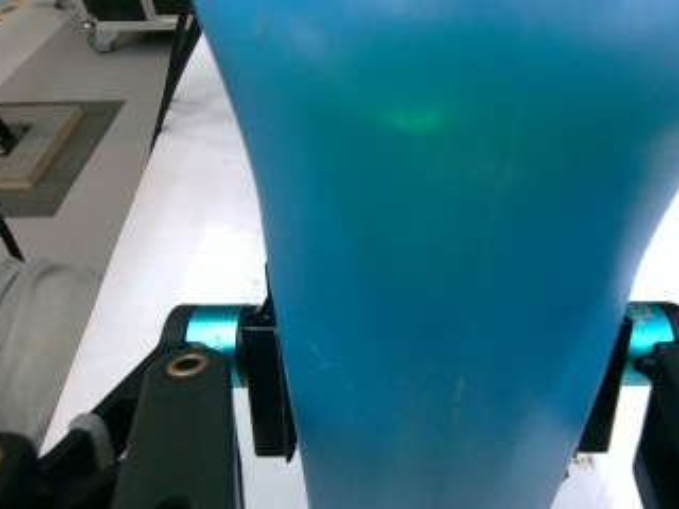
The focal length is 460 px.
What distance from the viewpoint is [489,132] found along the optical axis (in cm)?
4.1

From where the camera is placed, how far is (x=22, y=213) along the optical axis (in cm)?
136.2

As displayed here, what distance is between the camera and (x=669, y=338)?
78 mm

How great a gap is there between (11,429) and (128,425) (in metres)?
0.399

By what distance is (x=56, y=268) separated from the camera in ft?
1.516

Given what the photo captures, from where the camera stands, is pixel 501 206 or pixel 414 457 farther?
pixel 414 457

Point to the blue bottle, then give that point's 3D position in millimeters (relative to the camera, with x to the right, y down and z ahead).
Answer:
(448, 213), at (11, -4, 46)

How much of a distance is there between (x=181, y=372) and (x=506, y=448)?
0.164 feet

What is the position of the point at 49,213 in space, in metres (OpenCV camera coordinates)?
(-0.822, -0.118, 1.358)

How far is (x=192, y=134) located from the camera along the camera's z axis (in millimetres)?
385

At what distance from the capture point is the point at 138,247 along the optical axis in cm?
30.0

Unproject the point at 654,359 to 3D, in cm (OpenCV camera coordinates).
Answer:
(5.1, 1.7, 7.1)

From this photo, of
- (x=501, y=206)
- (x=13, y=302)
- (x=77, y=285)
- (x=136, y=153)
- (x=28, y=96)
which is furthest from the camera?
(x=28, y=96)

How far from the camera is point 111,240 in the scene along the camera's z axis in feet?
4.192

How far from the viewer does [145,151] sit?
5.064ft

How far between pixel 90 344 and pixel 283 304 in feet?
0.748

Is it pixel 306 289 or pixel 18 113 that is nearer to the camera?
pixel 306 289

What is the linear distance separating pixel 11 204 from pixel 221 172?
4.434ft
